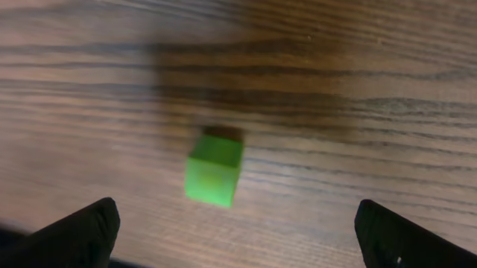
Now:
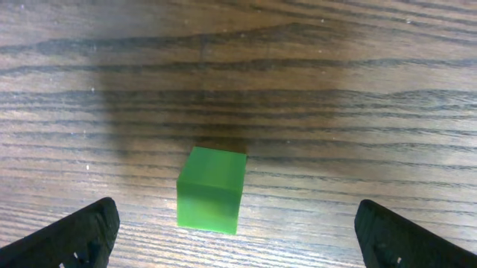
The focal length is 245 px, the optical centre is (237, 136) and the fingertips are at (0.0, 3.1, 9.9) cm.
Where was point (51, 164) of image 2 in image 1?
[87, 142]
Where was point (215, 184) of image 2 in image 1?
[217, 166]
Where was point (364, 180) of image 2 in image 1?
[344, 172]
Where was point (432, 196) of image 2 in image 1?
[404, 190]
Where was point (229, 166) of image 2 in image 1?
[228, 152]
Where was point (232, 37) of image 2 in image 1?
[236, 47]
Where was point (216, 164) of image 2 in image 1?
[218, 149]
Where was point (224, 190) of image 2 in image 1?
[223, 169]
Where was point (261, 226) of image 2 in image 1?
[255, 207]
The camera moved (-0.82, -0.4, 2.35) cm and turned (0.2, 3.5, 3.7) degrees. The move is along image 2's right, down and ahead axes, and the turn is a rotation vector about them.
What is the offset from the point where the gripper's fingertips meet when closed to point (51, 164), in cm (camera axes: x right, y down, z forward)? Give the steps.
In image 1: (87, 142)
Lens distortion: small
With the camera's turn undone = (87, 142) rotated by (-0.2, -3.5, -3.7) degrees = (66, 154)
Parallax in x = 66 - 51 = 15 px
Pixels from centre = 66 - 237 = -171 px
Depth = (focal length * move right - pixels from centre * move ahead) / parallax = (245 * (-0.82) - (-171) * 2.35) / 15 = (-200.9 - (-401.85)) / 15 = 200.95 / 15 = 13.4 cm
Right of the camera = (x - centre x) * depth / focal length = (51 - 237) * 13.4 / 245 = -10.2 cm
Down from the camera = (y - centre y) * depth / focal length = (164 - 136) * 13.4 / 245 = 1.5 cm
Offset = (right, down, depth) - fingertips = (-10.2, 1.5, 13.4) - (0.0, 3.1, 9.9) = (-10.2, -1.6, 3.5) cm
Between the fingers? no
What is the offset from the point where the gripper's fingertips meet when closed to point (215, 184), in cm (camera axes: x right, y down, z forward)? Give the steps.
In image 1: (217, 166)
Lens distortion: small, but the shift is too small to rely on once the turn is undone
Estimated depth: about 9.3 cm
Right of the camera = (x - centre x) * depth / focal length = (215 - 237) * 9.3 / 245 = -0.8 cm
Down from the camera = (y - centre y) * depth / focal length = (184 - 136) * 9.3 / 245 = 1.8 cm
Offset = (right, down, depth) - fingertips = (-0.8, 1.8, 9.3) - (0.0, 3.1, 9.9) = (-0.8, -1.3, -0.6) cm
Between the fingers? maybe
